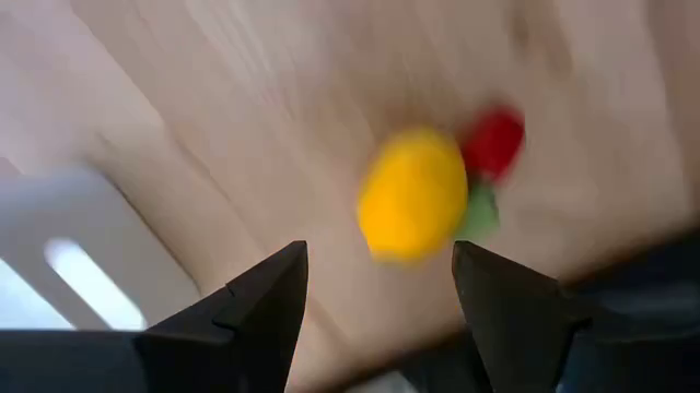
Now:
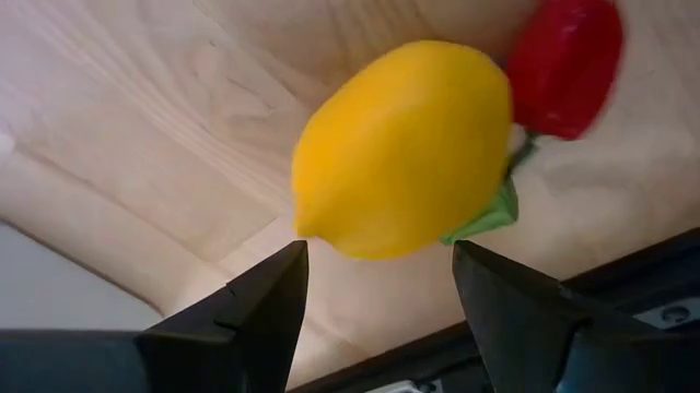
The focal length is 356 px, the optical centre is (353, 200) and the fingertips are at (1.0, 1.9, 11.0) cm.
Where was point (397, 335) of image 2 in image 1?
[400, 344]
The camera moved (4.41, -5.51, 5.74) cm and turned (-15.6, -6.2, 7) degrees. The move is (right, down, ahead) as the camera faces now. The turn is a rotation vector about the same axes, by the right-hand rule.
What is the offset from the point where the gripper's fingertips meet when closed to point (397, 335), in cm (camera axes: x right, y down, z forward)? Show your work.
Match in image 1: (400, 344)
Lens distortion: small
Without the rotation = (400, 344) rotated by (15.6, 6.2, -7) degrees = (446, 233)
Shift in y = 233 − 335 = -102 px
Pixels from centre = 233 − 200 = 33 px
Depth = (focal length × move down − pixels from centre × move ahead) / shift = (356 × (-5.51) − 33 × 5.74) / (-102) = (-1961.56 − 189.42) / (-102) = -2150.98 / (-102) = 21.1 cm
Right of the camera = (x − centre x) × depth / focal length = (397 − 353) × 21.1 / 356 = 2.6 cm
Down from the camera = (y − centre y) × depth / focal length = (335 − 200) × 21.1 / 356 = 8.0 cm
Offset = (right, down, depth) − fingertips = (2.6, 8.0, 21.1) − (1.0, 1.9, 11.0) = (1.6, 6.1, 10.1) cm
Would closing now pinch that exact spot? no
